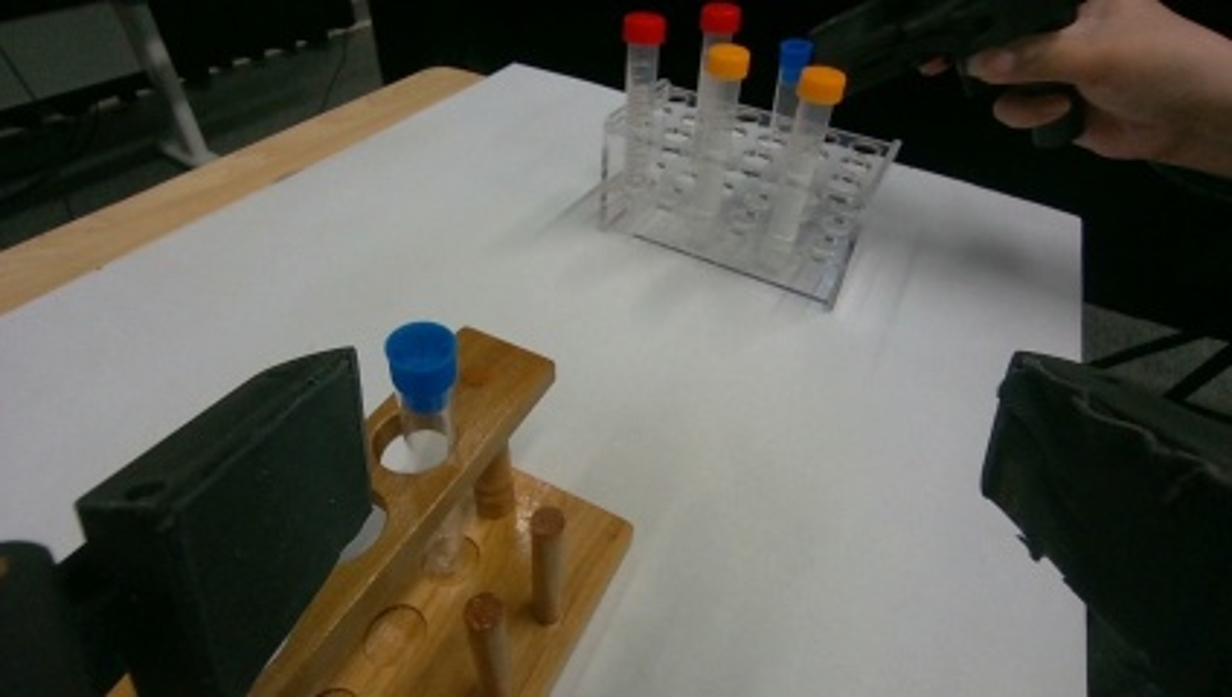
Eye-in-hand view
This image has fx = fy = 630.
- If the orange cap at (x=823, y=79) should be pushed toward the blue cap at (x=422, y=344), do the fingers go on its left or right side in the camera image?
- Right.
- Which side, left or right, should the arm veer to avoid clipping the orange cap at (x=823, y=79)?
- Left.
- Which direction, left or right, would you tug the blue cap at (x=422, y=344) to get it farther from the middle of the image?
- Left.
